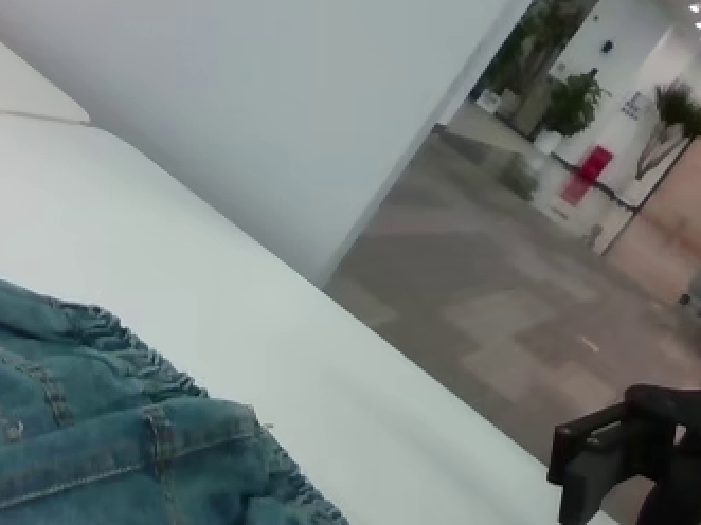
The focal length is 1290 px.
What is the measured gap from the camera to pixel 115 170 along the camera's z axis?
85.5 centimetres

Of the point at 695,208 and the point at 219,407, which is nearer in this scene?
the point at 219,407

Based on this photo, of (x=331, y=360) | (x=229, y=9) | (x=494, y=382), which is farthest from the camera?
(x=494, y=382)

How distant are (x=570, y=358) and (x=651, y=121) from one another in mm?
1854

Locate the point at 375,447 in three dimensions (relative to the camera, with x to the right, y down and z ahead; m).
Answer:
(0.014, 0.099, 0.682)

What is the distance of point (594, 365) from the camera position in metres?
4.020

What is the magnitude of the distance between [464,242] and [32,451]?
13.762 ft

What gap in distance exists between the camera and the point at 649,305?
220.72 inches

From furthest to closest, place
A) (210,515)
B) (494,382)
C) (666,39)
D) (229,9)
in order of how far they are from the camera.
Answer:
(666,39) > (494,382) > (229,9) > (210,515)

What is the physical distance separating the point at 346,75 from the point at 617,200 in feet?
15.319

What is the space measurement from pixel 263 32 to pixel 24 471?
59.8 cm

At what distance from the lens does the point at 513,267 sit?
15.289 feet

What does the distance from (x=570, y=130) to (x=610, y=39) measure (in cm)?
39.9

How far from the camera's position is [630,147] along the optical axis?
5.457 meters

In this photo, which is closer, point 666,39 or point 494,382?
point 494,382

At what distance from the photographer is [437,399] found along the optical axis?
0.834 meters

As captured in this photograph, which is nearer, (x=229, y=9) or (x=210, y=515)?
(x=210, y=515)

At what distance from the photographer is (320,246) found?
93.9 centimetres

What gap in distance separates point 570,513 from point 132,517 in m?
0.156

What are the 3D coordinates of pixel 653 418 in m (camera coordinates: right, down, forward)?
(0.112, 0.058, 0.483)

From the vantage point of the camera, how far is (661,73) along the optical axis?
17.789ft

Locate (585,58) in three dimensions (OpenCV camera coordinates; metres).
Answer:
(0.974, -0.848, 5.489)

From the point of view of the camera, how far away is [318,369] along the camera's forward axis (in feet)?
2.434
